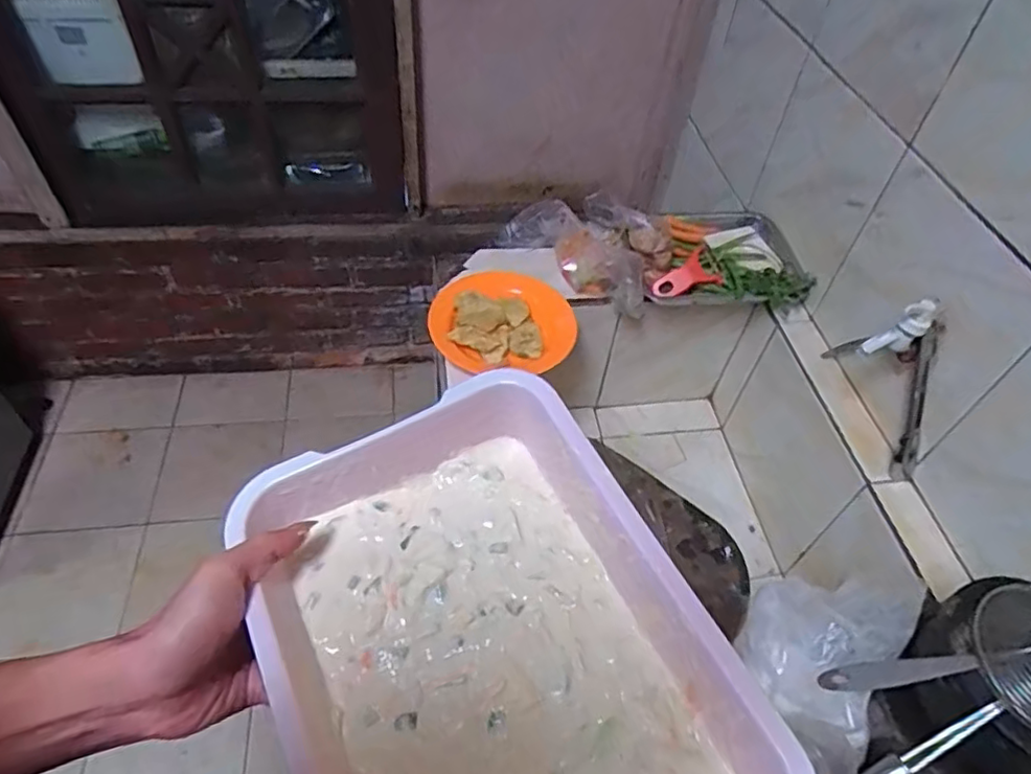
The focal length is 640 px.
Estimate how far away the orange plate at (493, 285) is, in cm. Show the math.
Opposite edges: (427, 322), (577, 322)
Actual size ≈ 22.1 cm
Apparent size = 577 − 427 = 150 px
Distance = focal length × actual size / apparent size = 640 × 22.1 / 150 = 94.3 cm
